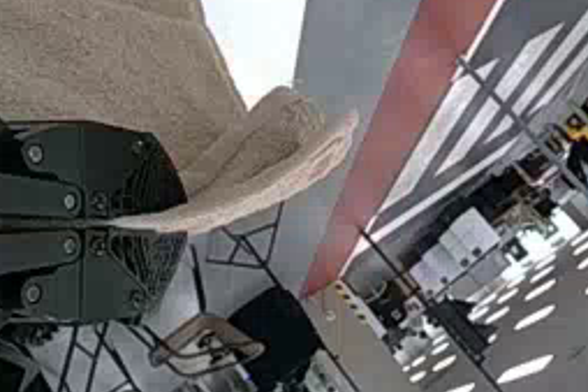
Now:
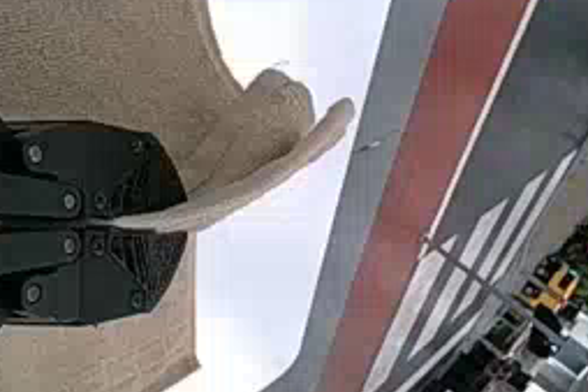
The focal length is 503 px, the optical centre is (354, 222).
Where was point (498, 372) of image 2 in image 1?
[526, 197]
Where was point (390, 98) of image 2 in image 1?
out of view
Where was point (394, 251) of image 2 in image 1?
[427, 70]
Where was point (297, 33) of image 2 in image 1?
out of view
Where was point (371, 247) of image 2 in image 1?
[402, 64]
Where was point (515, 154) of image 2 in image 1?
out of view
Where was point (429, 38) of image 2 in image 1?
out of view
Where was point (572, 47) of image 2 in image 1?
out of view
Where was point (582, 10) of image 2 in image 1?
out of view
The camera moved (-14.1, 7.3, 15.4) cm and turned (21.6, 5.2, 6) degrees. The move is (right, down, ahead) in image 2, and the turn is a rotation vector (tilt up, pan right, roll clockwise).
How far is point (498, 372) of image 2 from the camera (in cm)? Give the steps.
Match in image 1: (526, 197)
Lens distortion: small
With the camera's turn undone = (526, 197) rotated by (-21.6, -5.2, -6) degrees = (489, 374)
Disparity in x = 489 - 498 = -9 px, too small to triangulate
Depth by eye ≈ 958.6 cm
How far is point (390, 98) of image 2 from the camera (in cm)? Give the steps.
Match in image 1: out of view, so can't triangulate
Depth by eye ≈ 219.8 cm
